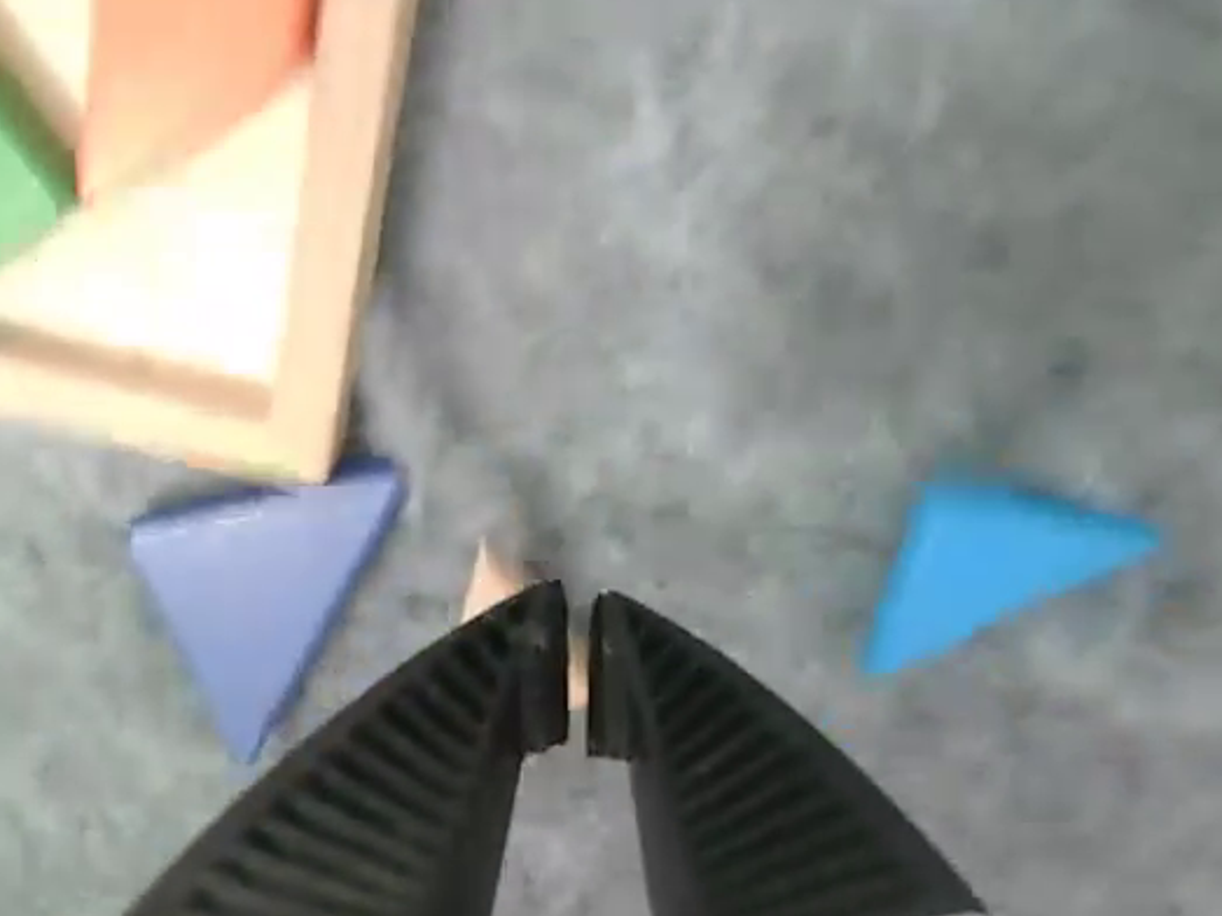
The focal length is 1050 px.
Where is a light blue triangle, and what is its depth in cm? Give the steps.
Position in the image: (1001, 564)
Edges: (954, 479), (1015, 611)
Size in pixels = √((1015 - 954)² + (611 - 479)²) = 145 px
Actual size ≈ 2.2 cm
Depth = focal length · actual size / size in pixels = 1050 · 2.2 / 145 = 15.9 cm
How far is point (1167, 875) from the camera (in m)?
0.193
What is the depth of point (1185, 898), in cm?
19.6
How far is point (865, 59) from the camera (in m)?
0.139
